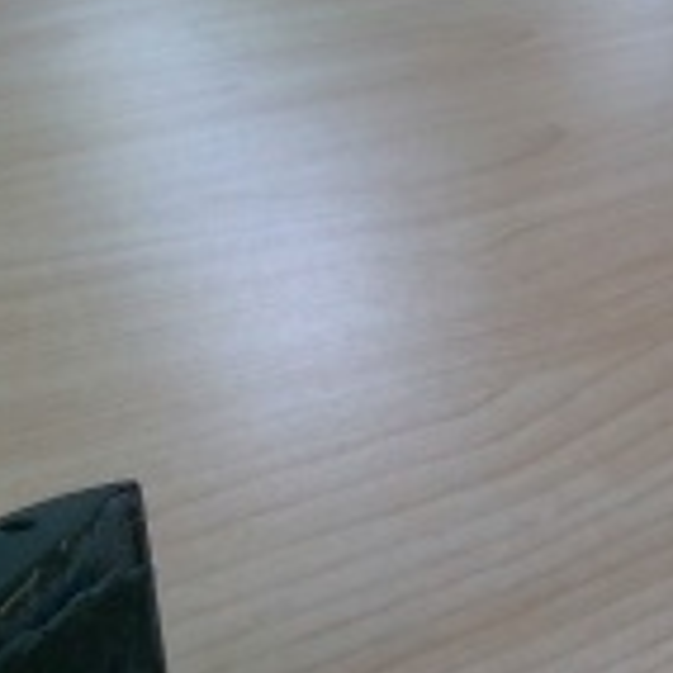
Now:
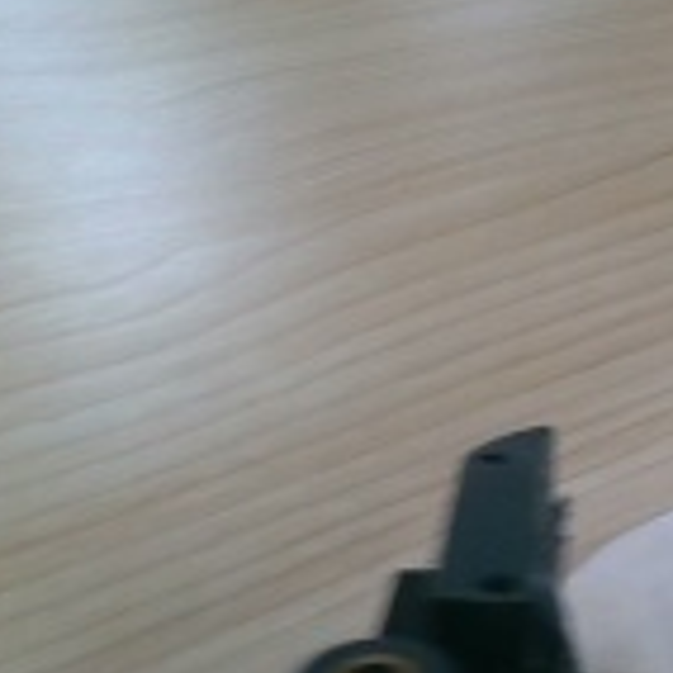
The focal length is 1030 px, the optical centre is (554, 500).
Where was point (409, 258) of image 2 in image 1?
out of view
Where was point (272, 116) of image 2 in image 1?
[573, 254]
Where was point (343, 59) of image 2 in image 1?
[625, 198]
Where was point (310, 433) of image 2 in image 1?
[655, 542]
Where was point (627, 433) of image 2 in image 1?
out of view
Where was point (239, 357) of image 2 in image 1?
[583, 474]
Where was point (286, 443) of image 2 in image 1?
[636, 551]
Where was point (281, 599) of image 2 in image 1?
out of view
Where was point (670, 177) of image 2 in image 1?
out of view
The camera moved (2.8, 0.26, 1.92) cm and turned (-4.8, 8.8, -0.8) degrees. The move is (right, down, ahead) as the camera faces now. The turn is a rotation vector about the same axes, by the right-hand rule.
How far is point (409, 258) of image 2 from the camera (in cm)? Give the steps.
Match in image 1: out of view, so can't triangulate
Depth ≈ 19.2 cm
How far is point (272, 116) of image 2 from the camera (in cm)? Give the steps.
Match in image 1: (573, 254)
Lens distortion: small
With the camera's turn undone = (573, 254) rotated by (4.8, -8.8, 0.8) degrees = (417, 157)
Parallax in x = 417 − 272 = 145 px
Pixels from centre = 417 − 554 = -137 px
Depth = (focal length × move right − pixels from centre × move ahead) / parallax = (1030 × 2.8 − (-137) × 1.92) / 145 = (2884 − (-263.04)) / 145 = 3147.04 / 145 = 21.7 cm
